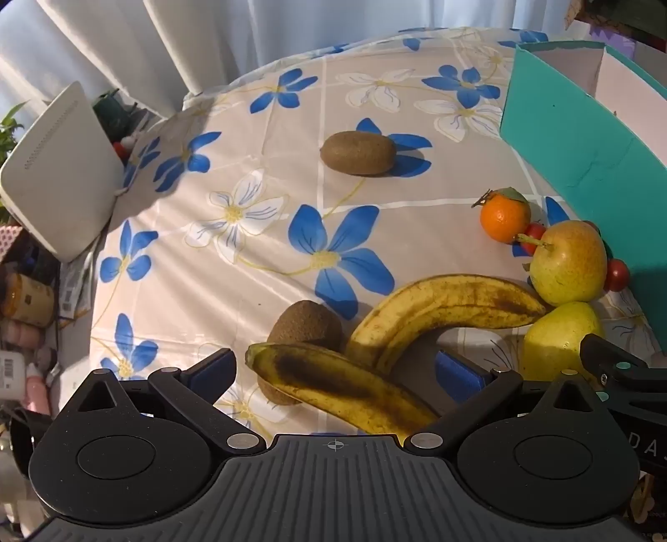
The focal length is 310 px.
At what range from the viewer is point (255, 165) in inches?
12.26

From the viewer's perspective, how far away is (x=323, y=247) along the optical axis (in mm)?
254

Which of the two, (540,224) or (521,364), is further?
(540,224)

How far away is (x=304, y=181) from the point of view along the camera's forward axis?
0.29m

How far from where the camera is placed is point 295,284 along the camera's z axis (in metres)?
0.24

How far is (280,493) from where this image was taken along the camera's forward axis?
46 mm

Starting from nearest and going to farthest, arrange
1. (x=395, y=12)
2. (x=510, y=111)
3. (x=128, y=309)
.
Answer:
1. (x=510, y=111)
2. (x=128, y=309)
3. (x=395, y=12)

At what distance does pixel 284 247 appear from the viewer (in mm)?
262

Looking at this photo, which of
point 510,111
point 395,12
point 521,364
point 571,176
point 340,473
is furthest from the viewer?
point 395,12

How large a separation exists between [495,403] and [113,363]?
1.060 feet

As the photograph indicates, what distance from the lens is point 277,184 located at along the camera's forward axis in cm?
29.4

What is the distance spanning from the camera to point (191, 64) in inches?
14.97

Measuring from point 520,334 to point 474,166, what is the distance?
0.16m

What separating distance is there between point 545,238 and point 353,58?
38.3cm

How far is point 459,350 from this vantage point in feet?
0.66

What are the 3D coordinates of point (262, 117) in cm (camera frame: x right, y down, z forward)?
(-9.1, -20.0, 35.2)

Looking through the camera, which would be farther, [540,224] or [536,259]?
[540,224]

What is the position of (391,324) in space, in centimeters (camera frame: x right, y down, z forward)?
(3.4, 2.9, 18.4)

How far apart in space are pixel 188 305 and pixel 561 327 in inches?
11.22

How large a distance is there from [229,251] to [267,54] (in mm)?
391

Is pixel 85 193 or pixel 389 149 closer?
pixel 389 149

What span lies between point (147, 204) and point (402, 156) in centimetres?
30.2

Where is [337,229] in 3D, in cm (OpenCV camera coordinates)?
(0.2, -3.9, 25.9)
